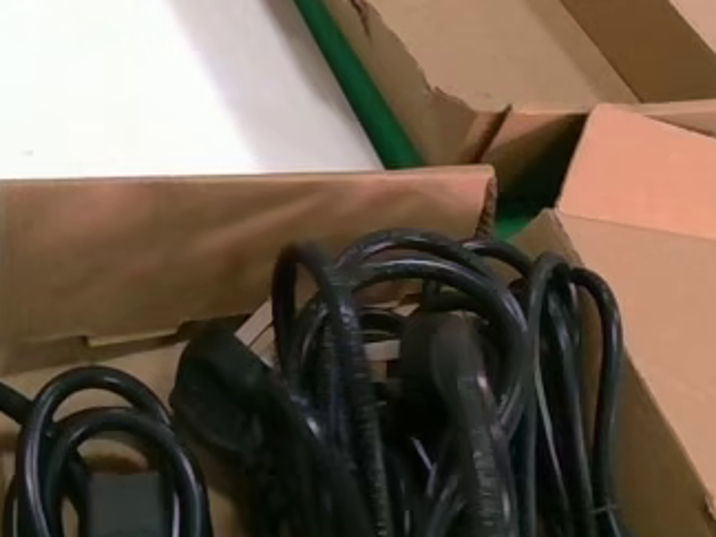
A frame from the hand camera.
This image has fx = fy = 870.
depth order point (248, 352) vs point (485, 524) - farther: point (248, 352)
Euclidean distance point (45, 279) to point (692, 414): 8.4 inches
point (257, 100)-point (45, 279) closer to camera: point (45, 279)
nearer the camera, point (692, 414) or point (668, 40): point (692, 414)
point (173, 449) depth value: 9.4 inches
